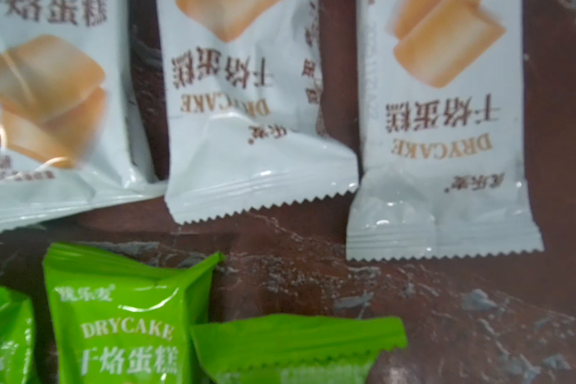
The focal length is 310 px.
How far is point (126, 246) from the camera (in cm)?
10.2
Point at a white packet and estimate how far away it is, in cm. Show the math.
Location: (254, 155)
Endpoints: (166, 89), (322, 81)
Apparent size = sqrt((322 - 166)^2 + (89 - 81)^2) = 156 px
Actual size ≈ 4.4 cm
Depth = focal length * actual size / apparent size = 310 * 4.4 / 156 = 8.7 cm
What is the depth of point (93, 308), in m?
0.088
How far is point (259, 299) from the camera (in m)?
0.104
